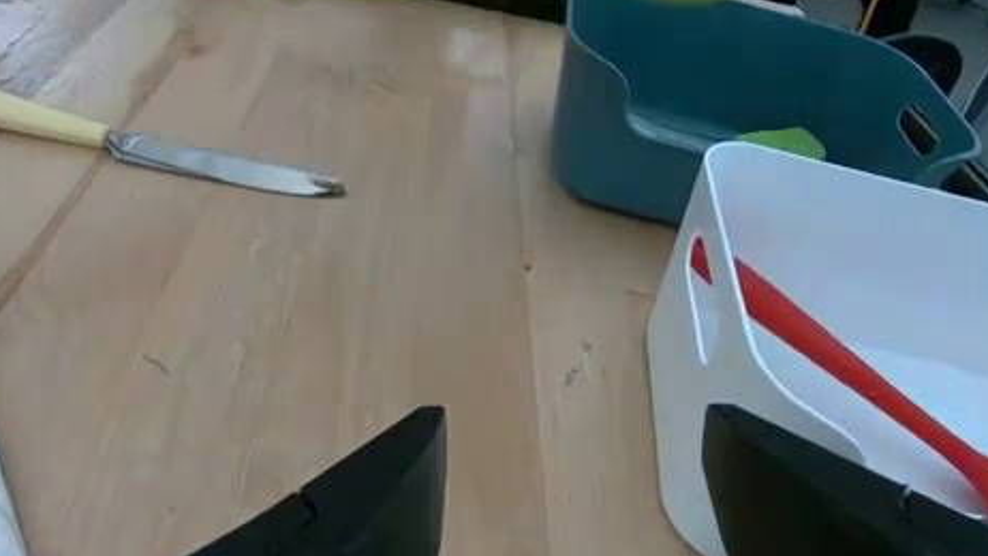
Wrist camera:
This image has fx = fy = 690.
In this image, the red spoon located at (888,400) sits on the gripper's right.
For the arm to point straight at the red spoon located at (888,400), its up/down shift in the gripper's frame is 7 cm down.
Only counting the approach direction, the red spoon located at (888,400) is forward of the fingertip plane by 14 cm.
